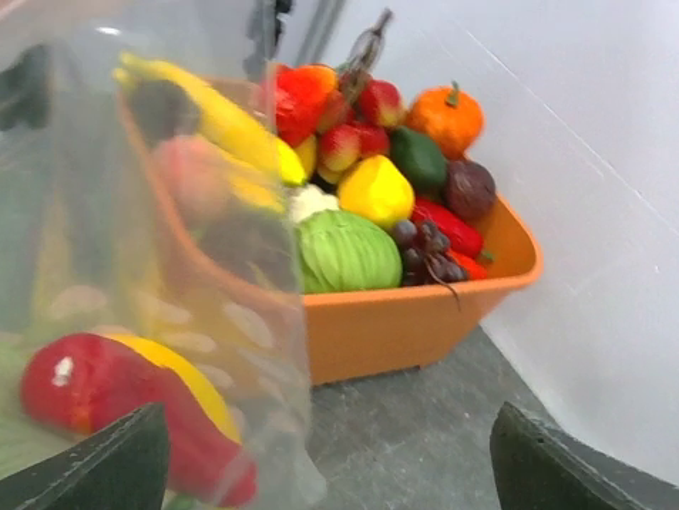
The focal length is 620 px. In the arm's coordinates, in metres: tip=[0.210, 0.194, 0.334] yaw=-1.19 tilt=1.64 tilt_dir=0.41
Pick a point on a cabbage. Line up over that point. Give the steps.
Cabbage: pixel (345, 248)
Going straight down, the gripper lands: below the picture
Gap right in the picture ≈ 0.071 m
Gap up in the picture ≈ 0.267 m
Picture right, in the arm's axes = (cos(yaw), sin(yaw)) = (cos(-1.19), sin(-1.19)) = (0.372, -0.928)
Picture up, in the arm's axes = (-sin(yaw), cos(yaw)) = (0.928, 0.372)
Move = gap right × picture right + gap up × picture up = 0.071 × (0.372, -0.928) + 0.267 × (0.928, 0.372) = (0.274, 0.033) m
Target = tip + move = (0.210, 0.194) + (0.274, 0.033) = (0.484, 0.227) m
Length of the move = √(0.274² + 0.033²) = 0.276 m
Already lined up (within 0.02 m)? 0.276 ≥ 0.02, so no
